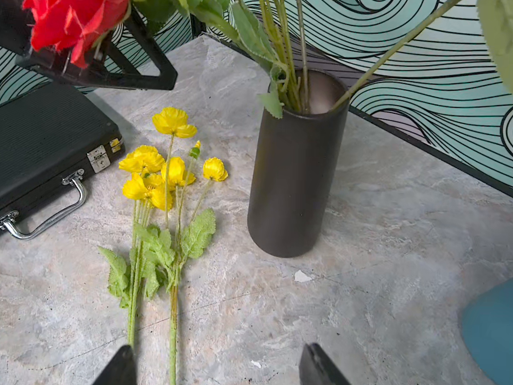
- distance from camera to the black vase: 27 centimeters.
- end effector approach distance the yellow bloom at x=169, y=121: 39 centimeters.
- left or right from the gripper to the yellow bloom at x=169, y=121: Left.
- lateral correction for the black vase: Right by 8 centimeters.
